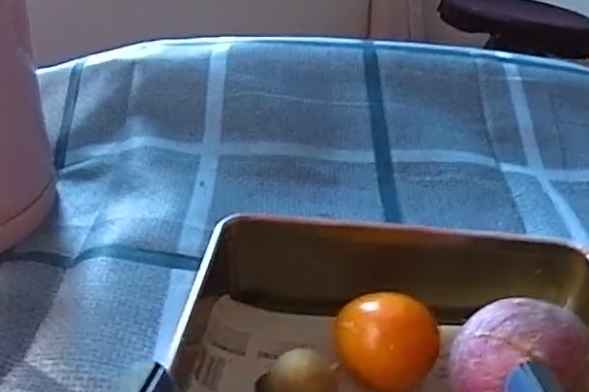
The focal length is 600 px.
Does the width of the small orange fruit at (384, 335) exceed 4.9 centimetres? True or false?

False

Does the small orange fruit at (384, 335) have to shift right or left so it's in the horizontal middle of the photo?

Left

